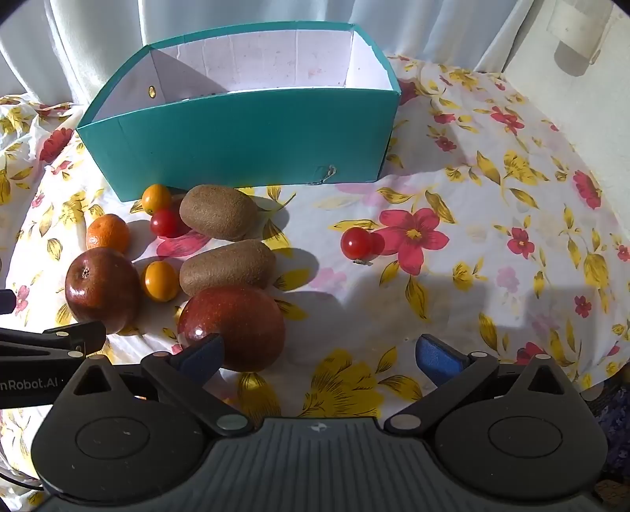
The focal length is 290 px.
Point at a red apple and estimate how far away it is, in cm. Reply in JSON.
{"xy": [248, 319], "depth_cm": 16.3}
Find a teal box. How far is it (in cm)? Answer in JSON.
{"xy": [283, 102], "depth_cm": 19.0}
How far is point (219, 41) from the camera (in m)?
0.28
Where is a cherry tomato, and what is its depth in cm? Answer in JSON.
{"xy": [355, 239], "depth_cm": 23.4}
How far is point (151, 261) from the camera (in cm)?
23.5
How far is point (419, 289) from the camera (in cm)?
23.6
